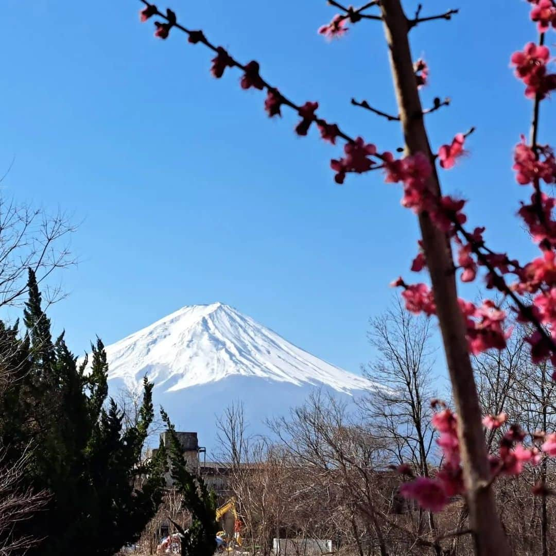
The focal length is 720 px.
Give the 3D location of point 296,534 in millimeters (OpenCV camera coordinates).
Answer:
(518, 7279, 20531)

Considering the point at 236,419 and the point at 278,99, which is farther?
the point at 236,419

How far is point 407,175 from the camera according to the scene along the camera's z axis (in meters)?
1.42

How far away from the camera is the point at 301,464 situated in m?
18.6

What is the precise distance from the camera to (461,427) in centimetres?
134

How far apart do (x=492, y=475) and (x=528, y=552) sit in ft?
53.3

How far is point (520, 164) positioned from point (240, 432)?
76.6 feet

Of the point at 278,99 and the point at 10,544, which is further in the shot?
the point at 10,544

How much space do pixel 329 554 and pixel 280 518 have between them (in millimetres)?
2016

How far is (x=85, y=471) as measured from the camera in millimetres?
14594

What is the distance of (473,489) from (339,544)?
1878cm

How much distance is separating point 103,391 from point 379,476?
6.87 meters

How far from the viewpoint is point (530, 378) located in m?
16.8

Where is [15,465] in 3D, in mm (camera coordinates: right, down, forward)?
(-4716, 3374, 13016)

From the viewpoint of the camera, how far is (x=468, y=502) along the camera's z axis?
130 cm

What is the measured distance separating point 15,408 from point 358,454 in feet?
28.0

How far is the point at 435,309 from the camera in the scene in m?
1.43

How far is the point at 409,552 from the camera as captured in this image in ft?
46.0

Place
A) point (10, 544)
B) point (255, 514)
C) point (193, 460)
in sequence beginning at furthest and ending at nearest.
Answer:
point (193, 460), point (255, 514), point (10, 544)

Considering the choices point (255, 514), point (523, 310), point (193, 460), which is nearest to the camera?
point (523, 310)

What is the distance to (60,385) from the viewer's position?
55.1 feet

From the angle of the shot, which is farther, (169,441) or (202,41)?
(169,441)

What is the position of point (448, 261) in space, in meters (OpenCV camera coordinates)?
(0.34, -0.03, 1.44)
